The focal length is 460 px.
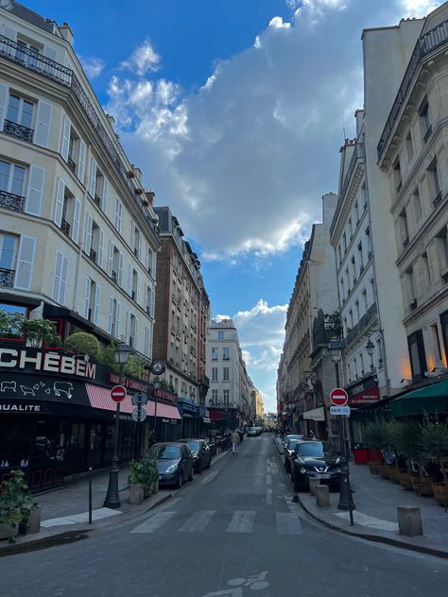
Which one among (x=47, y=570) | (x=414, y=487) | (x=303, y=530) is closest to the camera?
(x=47, y=570)

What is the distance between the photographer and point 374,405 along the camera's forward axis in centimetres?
2172

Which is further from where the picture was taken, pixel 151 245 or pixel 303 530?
pixel 151 245

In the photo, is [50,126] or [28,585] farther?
[50,126]

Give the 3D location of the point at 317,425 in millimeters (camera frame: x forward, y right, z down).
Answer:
(44938, 9050, 12357)

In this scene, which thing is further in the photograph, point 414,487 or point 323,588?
point 414,487

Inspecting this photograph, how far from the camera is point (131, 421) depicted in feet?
82.5

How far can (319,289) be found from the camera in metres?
48.2

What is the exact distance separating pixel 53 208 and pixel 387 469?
15758 millimetres

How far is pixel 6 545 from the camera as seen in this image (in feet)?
26.5

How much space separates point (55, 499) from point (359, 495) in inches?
351

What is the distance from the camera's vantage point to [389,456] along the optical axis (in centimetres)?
1800

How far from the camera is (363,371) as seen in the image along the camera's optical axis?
28781 mm

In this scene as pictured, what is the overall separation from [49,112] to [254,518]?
1635cm

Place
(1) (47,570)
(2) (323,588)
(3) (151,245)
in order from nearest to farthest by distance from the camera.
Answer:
(2) (323,588)
(1) (47,570)
(3) (151,245)

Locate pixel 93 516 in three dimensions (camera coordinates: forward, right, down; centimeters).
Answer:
(1093, -309, 515)

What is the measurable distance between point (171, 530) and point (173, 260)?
3180cm

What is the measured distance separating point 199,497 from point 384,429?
727 centimetres

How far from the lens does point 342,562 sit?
7020mm

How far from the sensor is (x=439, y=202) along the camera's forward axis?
17.7 meters

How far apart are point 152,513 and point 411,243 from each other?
52.1 feet

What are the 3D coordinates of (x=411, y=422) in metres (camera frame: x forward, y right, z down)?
(13.78, 5.59, 3.71)

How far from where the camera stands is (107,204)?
936 inches
